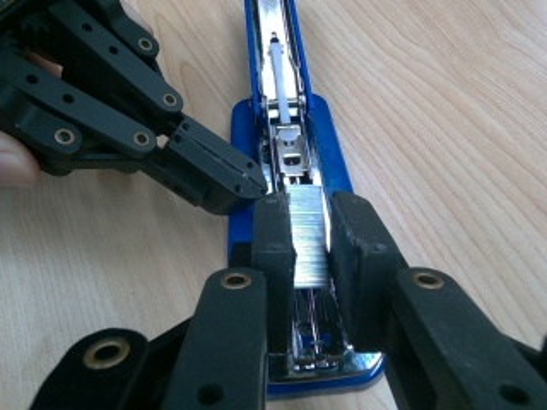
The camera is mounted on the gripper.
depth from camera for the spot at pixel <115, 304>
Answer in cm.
15.0cm
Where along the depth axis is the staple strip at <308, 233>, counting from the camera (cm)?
9.8cm
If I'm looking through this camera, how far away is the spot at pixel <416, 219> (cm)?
16.4cm
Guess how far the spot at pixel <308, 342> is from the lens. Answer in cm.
10.7cm
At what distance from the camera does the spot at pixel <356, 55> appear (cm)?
21.5cm
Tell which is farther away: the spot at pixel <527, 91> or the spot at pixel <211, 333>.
the spot at pixel <527, 91>
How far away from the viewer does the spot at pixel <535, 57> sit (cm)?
21.1cm
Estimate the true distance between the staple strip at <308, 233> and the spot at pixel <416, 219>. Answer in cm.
8.6cm
